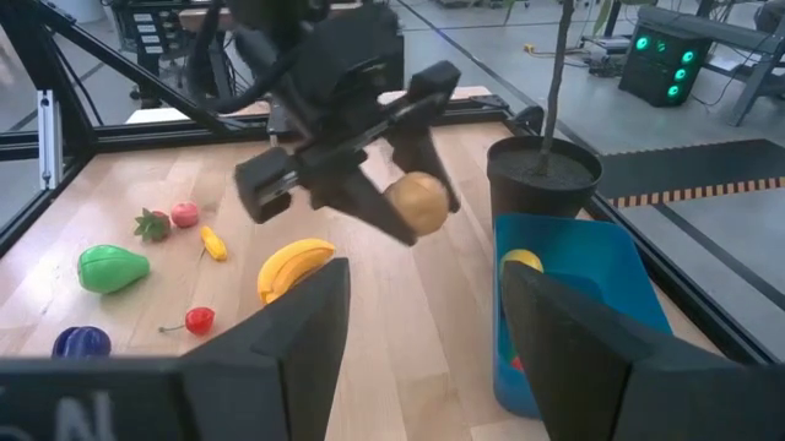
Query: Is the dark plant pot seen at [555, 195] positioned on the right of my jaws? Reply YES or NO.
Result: YES
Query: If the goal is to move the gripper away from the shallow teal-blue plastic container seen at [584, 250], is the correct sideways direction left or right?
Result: left
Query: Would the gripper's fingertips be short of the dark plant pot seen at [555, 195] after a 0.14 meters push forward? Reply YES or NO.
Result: YES
